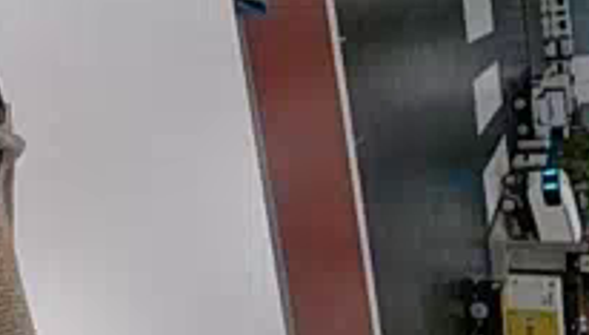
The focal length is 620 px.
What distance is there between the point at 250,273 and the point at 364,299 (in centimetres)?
285.3

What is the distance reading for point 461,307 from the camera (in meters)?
5.282

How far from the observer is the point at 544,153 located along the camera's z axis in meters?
9.059

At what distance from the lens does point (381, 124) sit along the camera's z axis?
3.693m

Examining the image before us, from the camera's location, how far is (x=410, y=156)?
4199 mm

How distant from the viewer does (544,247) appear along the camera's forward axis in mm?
6387

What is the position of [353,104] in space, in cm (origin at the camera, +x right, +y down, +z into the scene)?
(29.0, -32.8, 325.3)

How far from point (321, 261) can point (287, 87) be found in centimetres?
78.9

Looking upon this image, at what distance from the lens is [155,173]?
0.387 metres

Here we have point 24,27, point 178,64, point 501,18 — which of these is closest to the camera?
point 24,27

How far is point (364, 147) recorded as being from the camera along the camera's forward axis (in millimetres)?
3394

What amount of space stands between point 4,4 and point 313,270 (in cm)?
246.2

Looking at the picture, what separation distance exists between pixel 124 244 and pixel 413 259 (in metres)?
3.863

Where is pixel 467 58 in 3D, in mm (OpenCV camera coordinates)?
(1649, -1063, 6224)

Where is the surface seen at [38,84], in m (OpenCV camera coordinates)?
(-0.131, -0.042, 0.302)

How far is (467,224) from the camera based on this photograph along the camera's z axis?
5690 mm

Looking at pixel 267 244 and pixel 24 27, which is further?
pixel 267 244

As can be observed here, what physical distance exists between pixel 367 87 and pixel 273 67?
3.796ft

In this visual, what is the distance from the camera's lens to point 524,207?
7.412m

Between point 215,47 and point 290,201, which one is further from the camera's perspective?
point 290,201

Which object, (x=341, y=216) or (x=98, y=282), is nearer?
(x=98, y=282)

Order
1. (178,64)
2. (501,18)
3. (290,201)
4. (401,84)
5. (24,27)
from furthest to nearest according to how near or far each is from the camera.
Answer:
(501,18), (401,84), (290,201), (178,64), (24,27)

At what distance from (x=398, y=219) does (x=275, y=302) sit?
11.305ft
